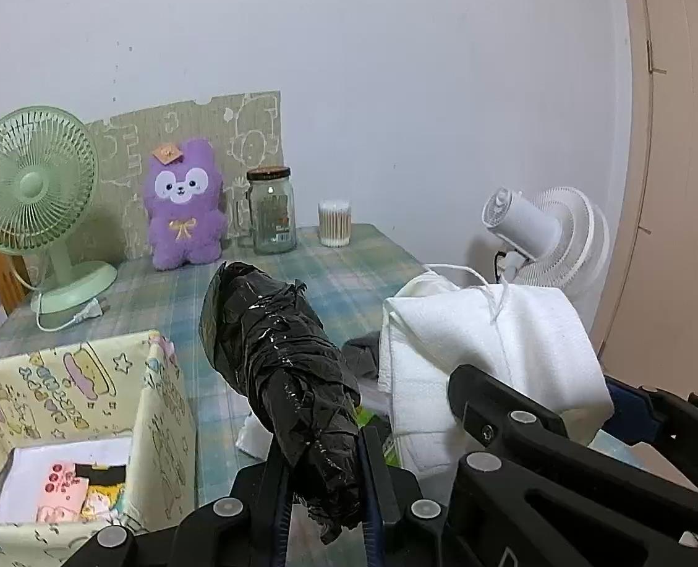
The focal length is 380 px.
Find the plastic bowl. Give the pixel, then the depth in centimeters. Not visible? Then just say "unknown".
unknown
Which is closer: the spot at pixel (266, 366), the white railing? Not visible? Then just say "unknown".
unknown
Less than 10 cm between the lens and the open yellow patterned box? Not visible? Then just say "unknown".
No
